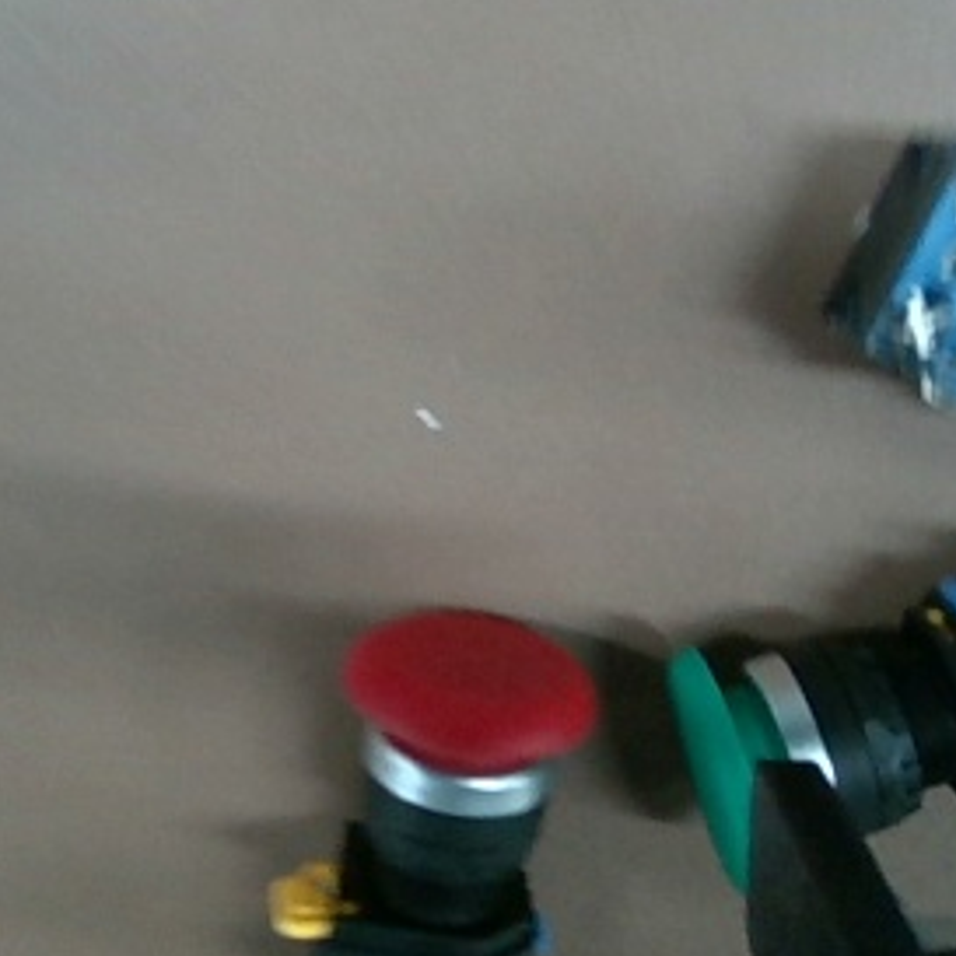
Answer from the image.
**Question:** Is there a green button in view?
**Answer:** Yes, at the lower right.

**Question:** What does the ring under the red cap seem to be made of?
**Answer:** It seems to be made of shiny metal.

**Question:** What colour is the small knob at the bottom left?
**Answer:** The small knob is yellow.

**Question:** Is the red-capped button near (453, 698)'s width under 2 centimetres? Yes or no?
**Answer:** no

